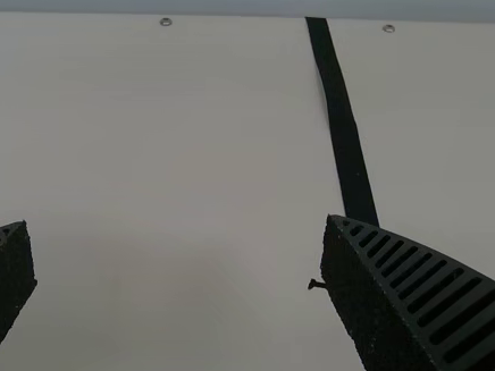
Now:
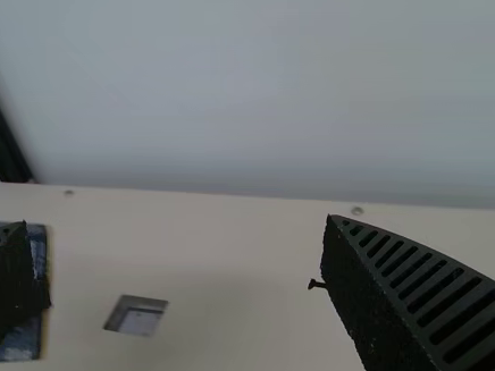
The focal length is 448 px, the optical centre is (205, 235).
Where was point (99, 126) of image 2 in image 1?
out of view
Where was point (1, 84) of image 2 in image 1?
out of view
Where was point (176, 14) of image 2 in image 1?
out of view
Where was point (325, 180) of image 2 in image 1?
out of view
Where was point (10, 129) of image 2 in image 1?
out of view
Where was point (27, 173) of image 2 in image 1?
out of view
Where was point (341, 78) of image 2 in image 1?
out of view
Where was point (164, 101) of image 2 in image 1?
out of view
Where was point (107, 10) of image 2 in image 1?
out of view
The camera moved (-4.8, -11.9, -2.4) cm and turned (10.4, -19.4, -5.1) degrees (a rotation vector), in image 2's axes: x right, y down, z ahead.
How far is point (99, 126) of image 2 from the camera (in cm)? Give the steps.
Same point in image 1: out of view, so can't triangulate
Estimated depth: about 68.7 cm
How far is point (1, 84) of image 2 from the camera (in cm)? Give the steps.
Same point in image 1: out of view, so can't triangulate
Estimated depth: about 68.7 cm
